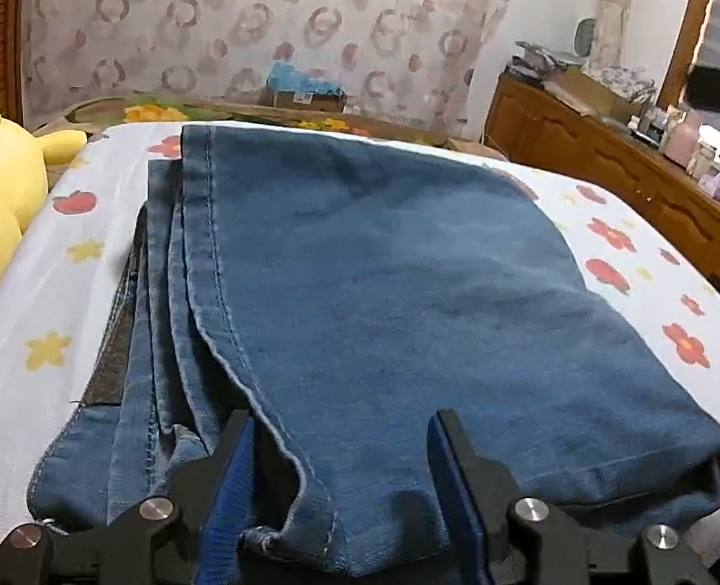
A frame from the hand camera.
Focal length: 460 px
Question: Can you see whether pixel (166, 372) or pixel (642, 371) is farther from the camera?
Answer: Pixel (642, 371).

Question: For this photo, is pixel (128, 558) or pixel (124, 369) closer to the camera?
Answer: Pixel (128, 558).

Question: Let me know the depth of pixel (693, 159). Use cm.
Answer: 139.0cm.

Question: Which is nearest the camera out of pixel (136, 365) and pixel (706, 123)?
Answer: Pixel (136, 365).

